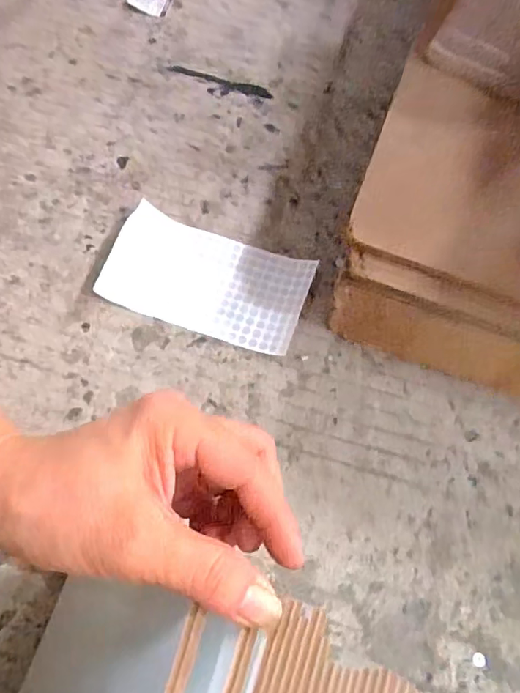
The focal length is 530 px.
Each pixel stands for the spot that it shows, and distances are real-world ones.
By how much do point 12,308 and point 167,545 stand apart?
480mm

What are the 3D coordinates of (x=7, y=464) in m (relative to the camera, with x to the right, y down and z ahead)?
(-0.091, 0.043, 0.191)

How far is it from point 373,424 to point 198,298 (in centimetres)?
23.2

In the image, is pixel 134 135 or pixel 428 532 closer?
pixel 428 532

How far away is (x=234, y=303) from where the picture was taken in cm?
58.9

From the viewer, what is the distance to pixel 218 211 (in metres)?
0.643

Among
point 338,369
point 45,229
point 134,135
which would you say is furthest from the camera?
point 134,135

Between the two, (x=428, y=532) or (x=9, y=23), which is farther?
(x=9, y=23)

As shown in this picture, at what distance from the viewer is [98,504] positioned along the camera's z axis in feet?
0.593

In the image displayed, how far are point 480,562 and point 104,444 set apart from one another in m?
0.432

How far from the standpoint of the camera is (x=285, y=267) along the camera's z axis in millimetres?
609

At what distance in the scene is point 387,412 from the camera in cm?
54.8

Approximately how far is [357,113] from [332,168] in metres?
0.101

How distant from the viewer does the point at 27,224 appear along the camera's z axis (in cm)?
62.9

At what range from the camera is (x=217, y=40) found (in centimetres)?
78.1

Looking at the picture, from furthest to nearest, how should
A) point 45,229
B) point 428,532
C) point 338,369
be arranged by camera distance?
point 45,229
point 338,369
point 428,532

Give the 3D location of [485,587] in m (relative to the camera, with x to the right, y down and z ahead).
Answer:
(0.206, 0.220, 0.482)

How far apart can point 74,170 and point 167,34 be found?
0.282m

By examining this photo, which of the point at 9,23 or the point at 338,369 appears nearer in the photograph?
the point at 338,369

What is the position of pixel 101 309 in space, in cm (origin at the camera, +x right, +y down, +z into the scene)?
(-17.2, -4.0, 57.6)

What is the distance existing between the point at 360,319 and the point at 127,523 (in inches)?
15.69

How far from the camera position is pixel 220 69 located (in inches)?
29.53

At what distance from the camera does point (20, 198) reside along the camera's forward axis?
2.134 ft
